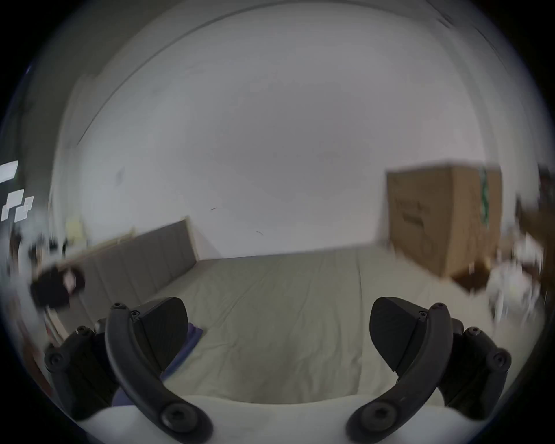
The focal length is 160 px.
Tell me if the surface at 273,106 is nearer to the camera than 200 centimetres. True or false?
true
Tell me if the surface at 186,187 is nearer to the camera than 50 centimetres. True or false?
false
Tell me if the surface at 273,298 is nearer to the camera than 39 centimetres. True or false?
false
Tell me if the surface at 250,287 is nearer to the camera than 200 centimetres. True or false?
true
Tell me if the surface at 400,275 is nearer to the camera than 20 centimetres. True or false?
false
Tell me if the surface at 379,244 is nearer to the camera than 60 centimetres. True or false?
false
